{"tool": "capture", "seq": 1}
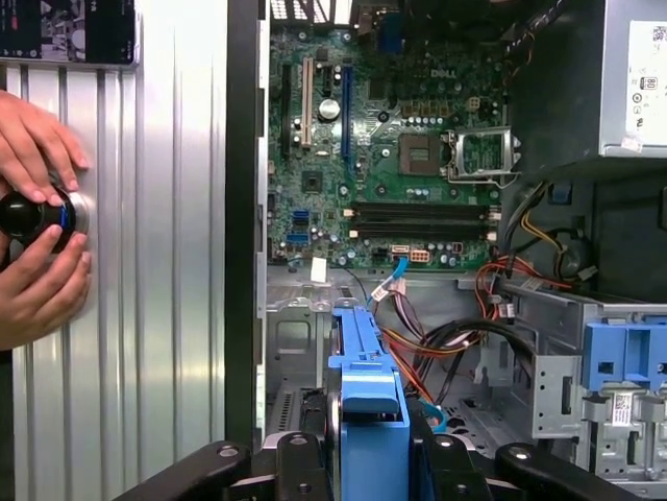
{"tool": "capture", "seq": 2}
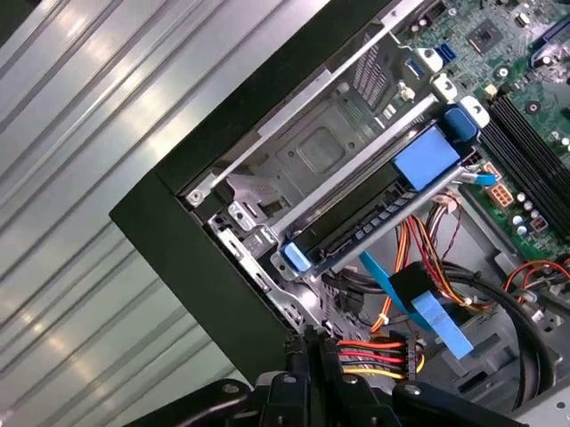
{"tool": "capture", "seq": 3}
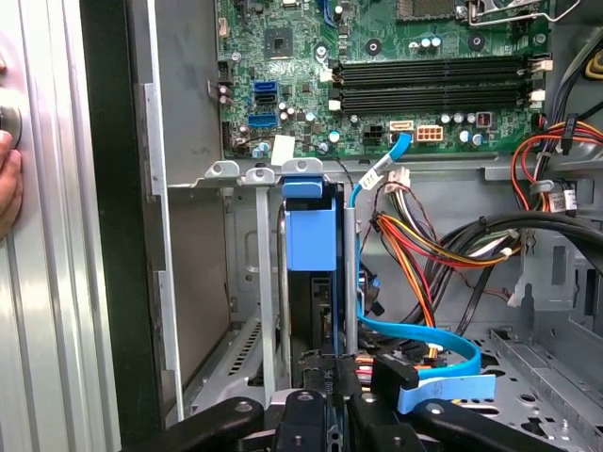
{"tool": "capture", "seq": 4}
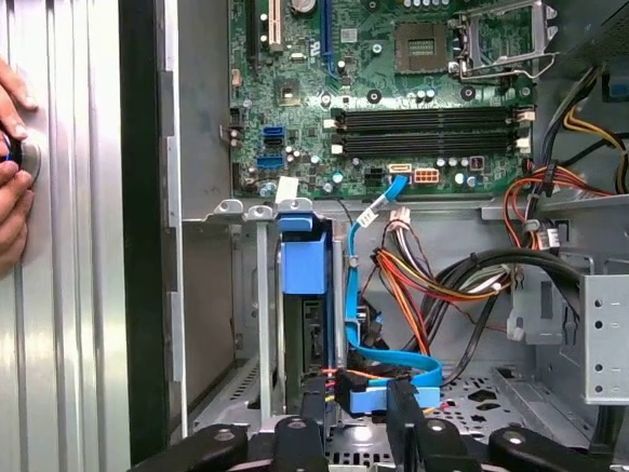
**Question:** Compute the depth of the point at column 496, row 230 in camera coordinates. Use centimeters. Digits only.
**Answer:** 34.8

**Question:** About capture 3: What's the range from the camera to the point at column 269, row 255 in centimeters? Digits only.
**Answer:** 16.7

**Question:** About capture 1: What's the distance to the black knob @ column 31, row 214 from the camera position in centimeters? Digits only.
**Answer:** 38.5

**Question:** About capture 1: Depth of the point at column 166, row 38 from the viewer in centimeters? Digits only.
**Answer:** 42.8

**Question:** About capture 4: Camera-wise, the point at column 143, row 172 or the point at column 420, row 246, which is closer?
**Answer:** point at column 143, row 172

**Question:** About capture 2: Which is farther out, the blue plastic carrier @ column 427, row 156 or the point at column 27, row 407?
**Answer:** point at column 27, row 407

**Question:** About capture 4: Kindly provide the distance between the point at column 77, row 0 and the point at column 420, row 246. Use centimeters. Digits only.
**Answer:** 38.1

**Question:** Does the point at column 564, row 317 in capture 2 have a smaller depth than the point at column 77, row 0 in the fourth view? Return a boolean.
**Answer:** True

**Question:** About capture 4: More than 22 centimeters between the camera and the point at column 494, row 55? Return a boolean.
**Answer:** True

